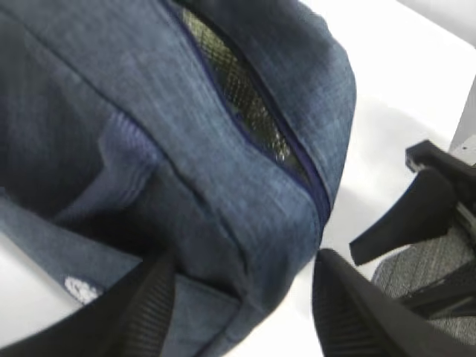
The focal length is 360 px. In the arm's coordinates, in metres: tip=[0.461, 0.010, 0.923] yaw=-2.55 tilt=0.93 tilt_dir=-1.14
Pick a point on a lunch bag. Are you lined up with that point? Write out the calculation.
Lunch bag: at (172, 149)
Going straight down, the gripper lands at: (243, 277)
Error right in the image ~ -0.028 m
Error up in the image ~ 0.028 m
Image right, in the arm's axes = (cos(yaw), sin(yaw)) = (cos(-2.55), sin(-2.55)) = (-0.830, -0.558)
Image up, in the arm's axes = (-sin(yaw), cos(yaw)) = (0.558, -0.830)
Move = error right * image right + error up * image up = -0.028 * (-0.830, -0.558) + 0.028 * (0.558, -0.830) = (0.039, -0.008) m
Target = tip + move = (0.461, 0.010) + (0.039, -0.008) = (0.500, 0.002) m
Distance to move = sqrt(0.039**2 + (-0.008)**2) = 0.040 m
Lined up (within 0.02 m)? 0.040 >= 0.02, so no
